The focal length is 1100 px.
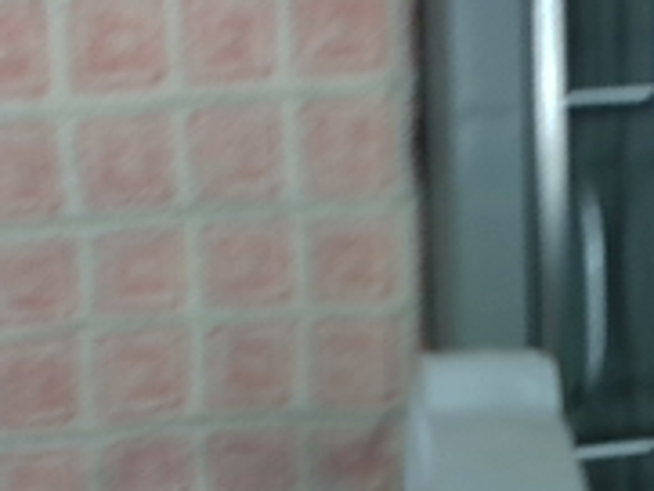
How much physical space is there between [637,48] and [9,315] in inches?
7.14

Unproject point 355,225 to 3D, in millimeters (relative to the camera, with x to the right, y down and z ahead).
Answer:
(6, -4, 227)

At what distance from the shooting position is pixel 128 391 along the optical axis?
0.763 ft

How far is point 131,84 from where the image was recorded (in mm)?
226

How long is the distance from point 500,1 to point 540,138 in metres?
0.03

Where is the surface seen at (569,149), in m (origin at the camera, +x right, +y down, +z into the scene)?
(0.067, -0.027, 0.303)

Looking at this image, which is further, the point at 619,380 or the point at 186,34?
the point at 619,380

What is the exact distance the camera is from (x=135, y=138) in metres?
0.23

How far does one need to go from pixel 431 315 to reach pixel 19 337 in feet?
0.28

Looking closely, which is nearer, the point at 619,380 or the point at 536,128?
the point at 536,128

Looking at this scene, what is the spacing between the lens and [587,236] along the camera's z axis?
30.5 cm

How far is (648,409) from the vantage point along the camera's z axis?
30.9 cm

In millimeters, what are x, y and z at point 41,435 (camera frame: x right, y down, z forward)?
(-59, 39, 232)

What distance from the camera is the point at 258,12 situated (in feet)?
0.74

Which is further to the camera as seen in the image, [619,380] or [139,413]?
[619,380]

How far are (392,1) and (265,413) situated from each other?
89 mm

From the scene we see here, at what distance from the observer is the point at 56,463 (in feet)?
0.76

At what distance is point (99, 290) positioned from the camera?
0.23 m

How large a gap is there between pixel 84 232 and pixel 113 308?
0.054ft

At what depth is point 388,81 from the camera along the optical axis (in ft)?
0.73

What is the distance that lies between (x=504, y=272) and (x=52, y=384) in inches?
3.76
